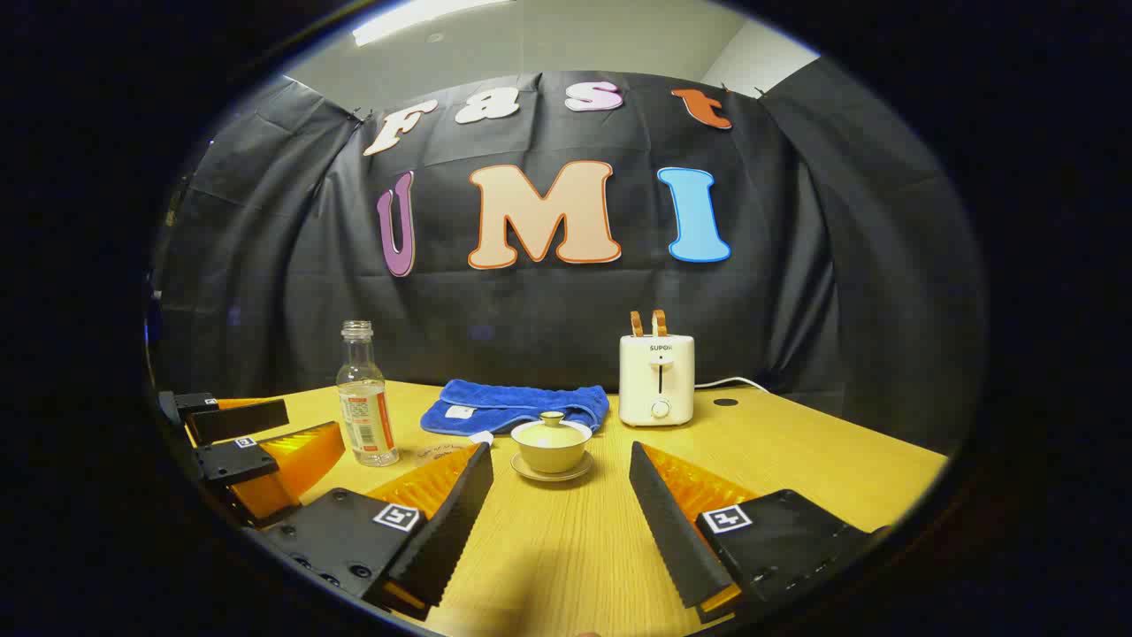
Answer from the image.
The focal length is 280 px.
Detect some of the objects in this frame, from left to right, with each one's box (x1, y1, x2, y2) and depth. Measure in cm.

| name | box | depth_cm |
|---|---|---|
| clear glass bottle | [336, 320, 399, 466] | 26.0 |
| decorative letter | [377, 171, 415, 277] | 70.0 |
| blue towel | [421, 380, 609, 435] | 49.6 |
| decorative letter | [468, 161, 621, 269] | 65.1 |
| white lidded bowl | [510, 411, 593, 473] | 27.4 |
| white toaster | [619, 334, 694, 426] | 44.1 |
| decorative letter | [657, 167, 730, 263] | 62.9 |

